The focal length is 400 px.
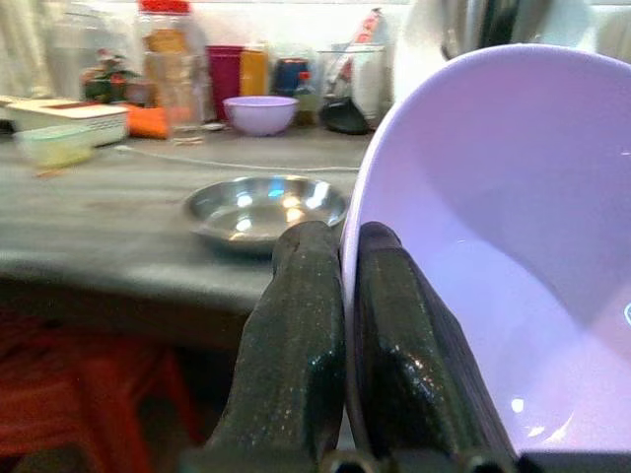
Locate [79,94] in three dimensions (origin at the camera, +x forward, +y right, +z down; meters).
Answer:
(0.940, -0.560, -0.324)

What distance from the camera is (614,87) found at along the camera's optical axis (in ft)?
0.360

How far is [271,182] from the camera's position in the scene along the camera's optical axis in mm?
406

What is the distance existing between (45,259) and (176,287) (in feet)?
0.390

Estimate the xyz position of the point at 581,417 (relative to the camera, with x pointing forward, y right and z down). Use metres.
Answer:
(0.121, 0.081, 0.057)

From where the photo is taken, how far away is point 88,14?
88.8 centimetres

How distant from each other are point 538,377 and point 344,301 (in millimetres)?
92

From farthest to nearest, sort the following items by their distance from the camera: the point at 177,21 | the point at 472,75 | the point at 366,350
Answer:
the point at 177,21 > the point at 472,75 > the point at 366,350

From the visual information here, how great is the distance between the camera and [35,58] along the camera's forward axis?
3.094 feet

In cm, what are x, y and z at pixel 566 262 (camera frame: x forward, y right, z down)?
(13.3, 8.4, 1.1)

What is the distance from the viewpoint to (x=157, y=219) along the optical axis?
1.271 feet

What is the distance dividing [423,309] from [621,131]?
0.101 metres

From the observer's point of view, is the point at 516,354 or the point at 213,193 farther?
the point at 213,193

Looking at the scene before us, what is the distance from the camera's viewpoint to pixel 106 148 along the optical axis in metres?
0.658

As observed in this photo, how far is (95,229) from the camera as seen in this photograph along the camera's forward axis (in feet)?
1.208

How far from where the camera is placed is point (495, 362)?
120mm

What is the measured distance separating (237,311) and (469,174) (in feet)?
0.675

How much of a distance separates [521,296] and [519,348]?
0.054ft

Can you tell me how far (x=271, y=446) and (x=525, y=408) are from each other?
103 mm

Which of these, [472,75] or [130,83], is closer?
[472,75]

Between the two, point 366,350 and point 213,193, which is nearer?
point 366,350

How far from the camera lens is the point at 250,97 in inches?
32.06

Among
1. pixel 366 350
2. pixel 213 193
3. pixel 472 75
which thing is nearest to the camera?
pixel 366 350
